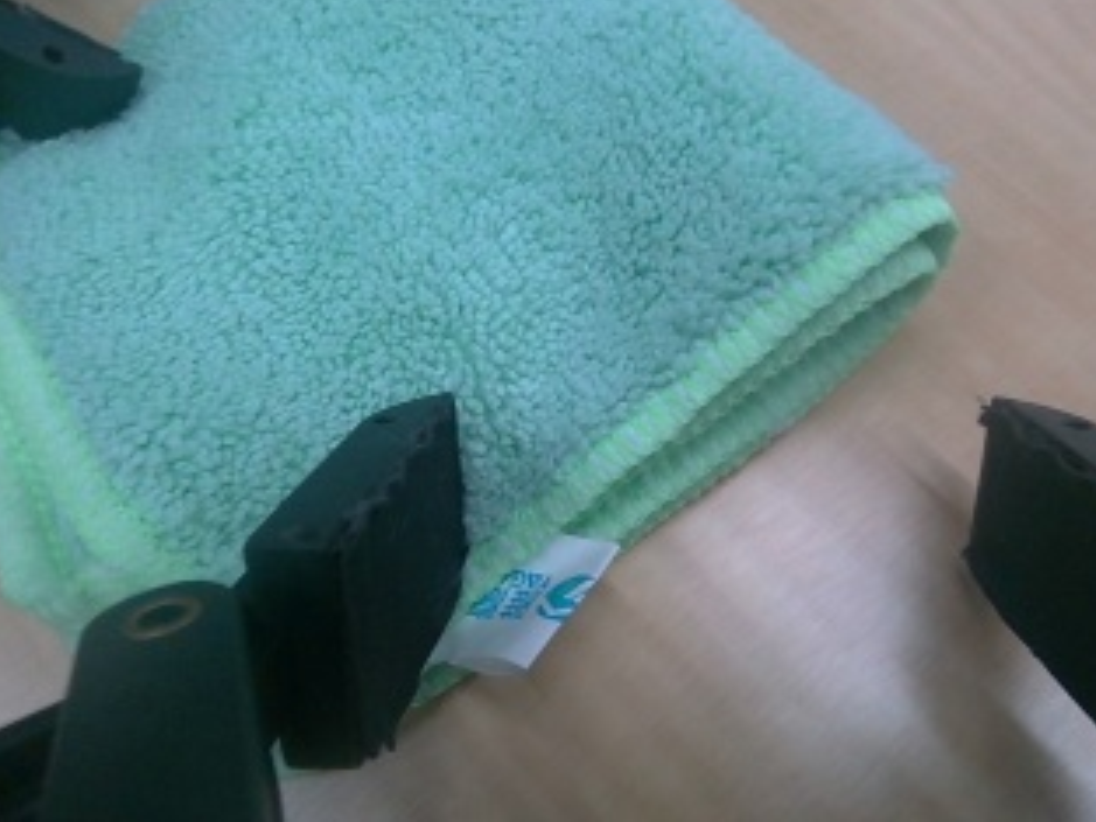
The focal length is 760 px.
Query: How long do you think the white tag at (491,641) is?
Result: The estimated length of the white tag at (491,641) is 2.0 centimetres.
